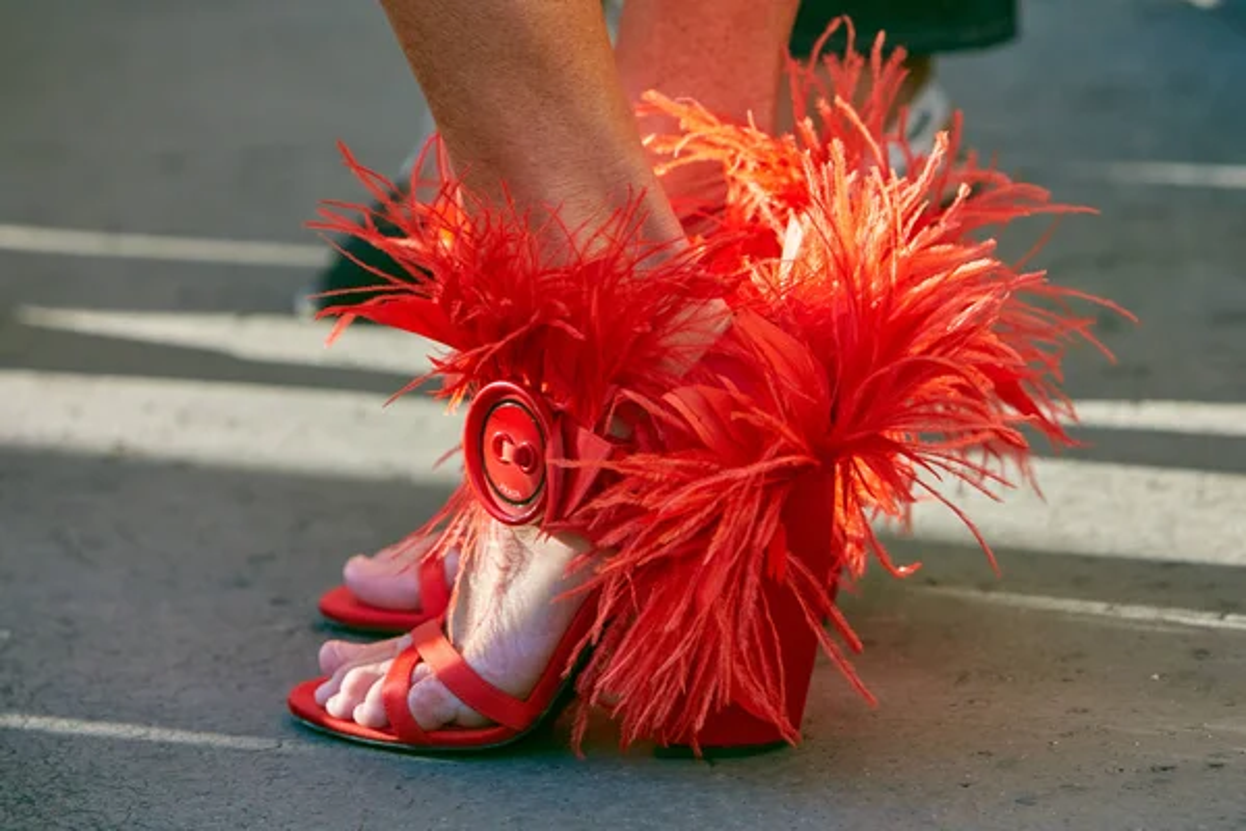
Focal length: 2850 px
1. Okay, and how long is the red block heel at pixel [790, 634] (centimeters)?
about 10.6 cm
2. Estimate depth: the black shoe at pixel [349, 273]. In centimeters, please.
about 173.6 cm
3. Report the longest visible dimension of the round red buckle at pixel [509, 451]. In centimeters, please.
about 5.4 cm
